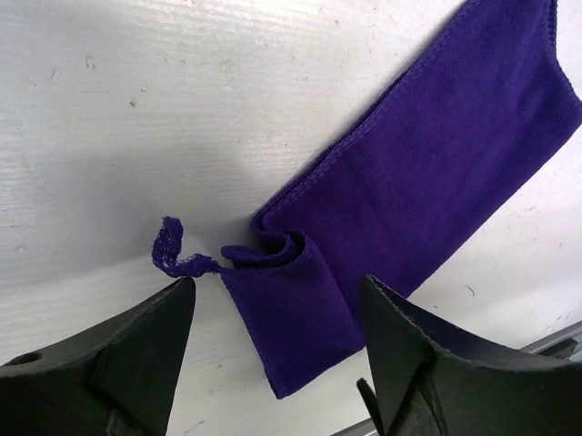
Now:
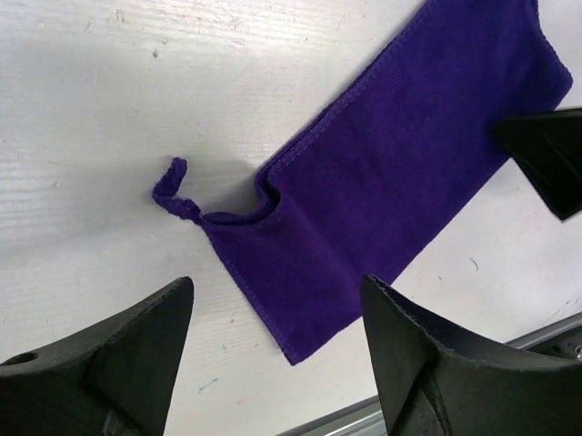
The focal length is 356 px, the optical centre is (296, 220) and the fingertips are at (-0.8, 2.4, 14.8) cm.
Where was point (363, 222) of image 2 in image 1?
[360, 263]
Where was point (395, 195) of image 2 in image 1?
[395, 235]
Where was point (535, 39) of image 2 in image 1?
[551, 71]
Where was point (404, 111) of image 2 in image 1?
[409, 150]
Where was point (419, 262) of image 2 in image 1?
[417, 295]
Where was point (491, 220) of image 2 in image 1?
[491, 248]
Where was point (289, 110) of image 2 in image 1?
[285, 155]
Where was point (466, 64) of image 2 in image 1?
[476, 99]
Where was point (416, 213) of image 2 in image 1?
[416, 250]
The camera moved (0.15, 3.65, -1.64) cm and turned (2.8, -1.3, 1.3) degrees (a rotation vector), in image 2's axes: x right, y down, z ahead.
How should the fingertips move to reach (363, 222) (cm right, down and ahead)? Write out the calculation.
Same point in image 1: (360, 263)
Lens distortion: small
Corrected for the turn = (360, 263) rotated by (-2.8, 1.3, -1.3) degrees = (370, 279)
Disparity in y = 279 - 222 = 57 px
Pixels from centre = 279 - 220 = 59 px
Depth = (focal length * move down - pixels from centre * move ahead) / disparity = (356 * 3.65 - 59 * (-1.64)) / 57 = (1299.4 - (-96.76)) / 57 = 1396.16 / 57 = 24.5 cm
Right of the camera = (x - centre x) * depth / focal length = (363 - 296) * 24.5 / 356 = 4.6 cm
Down from the camera = (y - centre y) * depth / focal length = (222 - 220) * 24.5 / 356 = 0.1 cm
Offset = (right, down, depth) - fingertips = (4.6, 0.1, 24.5) - (-0.8, 2.4, 14.8) = (5.4, -2.3, 9.7) cm
Is that point where the fingertips would close? no
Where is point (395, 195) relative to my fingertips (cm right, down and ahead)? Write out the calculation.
Same point in image 1: (395, 235)
Lens distortion: small
Corrected for the turn = (395, 235) rotated by (-2.8, 1.3, -1.3) degrees = (405, 250)
Disparity in y = 250 - 195 = 55 px
Pixels from centre = 250 - 220 = 30 px
Depth = (focal length * move down - pixels from centre * move ahead) / disparity = (356 * 3.65 - 30 * (-1.64)) / 55 = (1299.4 - (-49.2)) / 55 = 1348.6 / 55 = 24.5 cm
Right of the camera = (x - centre x) * depth / focal length = (395 - 296) * 24.5 / 356 = 6.8 cm
Down from the camera = (y - centre y) * depth / focal length = (195 - 220) * 24.5 / 356 = -1.7 cm
Offset = (right, down, depth) - fingertips = (6.8, -1.7, 24.5) - (-0.8, 2.4, 14.8) = (7.6, -4.1, 9.7) cm
Is that point where the fingertips would close? no
